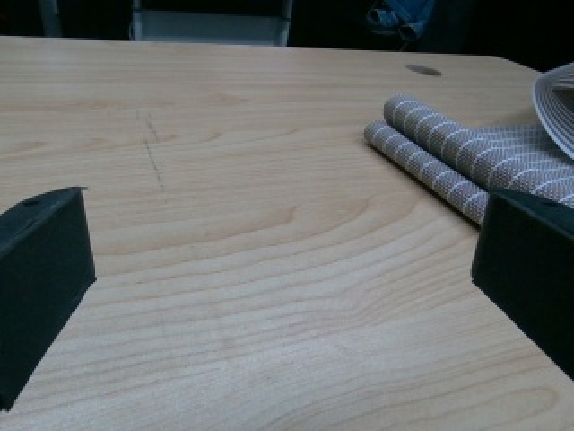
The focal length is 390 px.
**Question:** What distance is the spot at 17,87 from the camera at?
[A] 1.480 m
[B] 0.860 m
[C] 0.499 m
[D] 0.290 m
**Answer:** [D] 0.290 m

**Question:** Tell me the distance from the viewpoint to the spot at 540,270.
[A] 0.037 m
[B] 0.078 m
**Answer:** [B] 0.078 m

**Question:** From this vantage point, how far off is the spot at 478,106?
[A] 0.942 m
[B] 0.452 m
[C] 1.964 m
**Answer:** [B] 0.452 m

**Question:** What depth would a depth sensor at the camera report for the spot at 103,70?
[A] 0.182 m
[B] 1.250 m
[C] 0.657 m
[D] 0.346 m
**Answer:** [D] 0.346 m

**Question:** More than 0.05 m between the camera and the spot at 52,381?
[A] Yes
[B] No
**Answer:** [A] Yes

**Question:** Which is nearer to us in this shot, the spot at 269,379 or the spot at 108,160?
[A] the spot at 108,160
[B] the spot at 269,379
**Answer:** [B] the spot at 269,379

